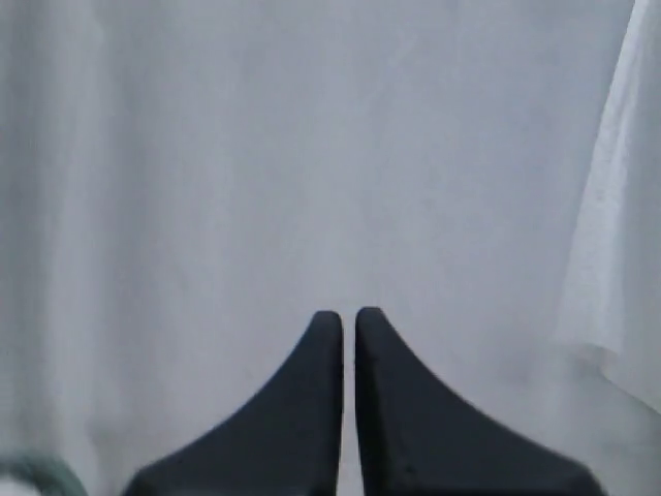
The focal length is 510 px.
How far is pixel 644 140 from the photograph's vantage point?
2.295 ft

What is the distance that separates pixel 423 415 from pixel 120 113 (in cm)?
77.1

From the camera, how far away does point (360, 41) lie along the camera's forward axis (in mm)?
751

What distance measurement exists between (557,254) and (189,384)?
1.837 feet

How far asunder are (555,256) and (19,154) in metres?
0.783

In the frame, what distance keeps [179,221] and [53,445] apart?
0.361 meters

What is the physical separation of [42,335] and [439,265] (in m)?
0.577

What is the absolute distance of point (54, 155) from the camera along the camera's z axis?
73.8 cm

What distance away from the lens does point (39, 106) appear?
0.737 metres

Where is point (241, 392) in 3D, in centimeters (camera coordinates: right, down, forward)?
(-12.6, 23.5, 73.0)

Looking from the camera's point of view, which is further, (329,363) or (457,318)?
(457,318)

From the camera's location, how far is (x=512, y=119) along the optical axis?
29.49 inches

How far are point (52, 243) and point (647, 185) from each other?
83.4cm

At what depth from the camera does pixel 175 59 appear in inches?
29.45

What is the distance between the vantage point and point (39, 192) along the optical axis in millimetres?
736

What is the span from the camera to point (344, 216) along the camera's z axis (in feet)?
2.440

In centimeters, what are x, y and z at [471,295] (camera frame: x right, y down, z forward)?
(20.4, 9.7, 73.5)

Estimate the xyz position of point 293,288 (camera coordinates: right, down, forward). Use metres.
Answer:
(-0.052, 0.089, 0.738)

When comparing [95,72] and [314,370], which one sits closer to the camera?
[314,370]

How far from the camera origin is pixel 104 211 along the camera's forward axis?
0.741 m

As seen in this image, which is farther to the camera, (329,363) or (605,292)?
(605,292)
